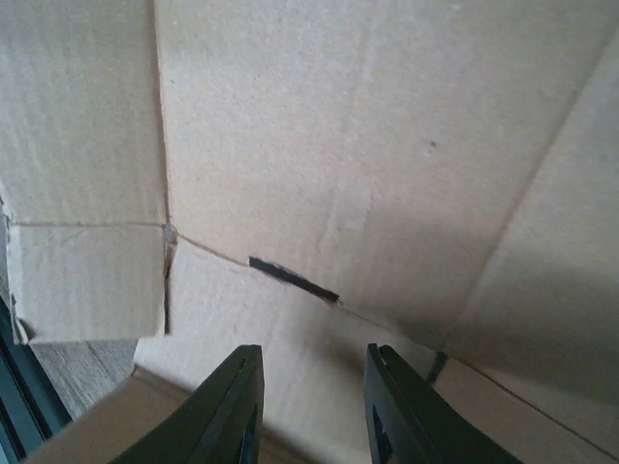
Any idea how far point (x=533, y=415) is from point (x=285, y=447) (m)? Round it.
Around 0.07 m.
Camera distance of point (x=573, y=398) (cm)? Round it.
Estimated at 8 cm.
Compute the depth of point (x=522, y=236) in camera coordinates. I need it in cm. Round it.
Its depth is about 7 cm.
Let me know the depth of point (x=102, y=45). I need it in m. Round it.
Approximately 0.09 m.
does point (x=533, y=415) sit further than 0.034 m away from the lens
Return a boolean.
true
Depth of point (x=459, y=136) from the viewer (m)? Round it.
Around 0.07 m.
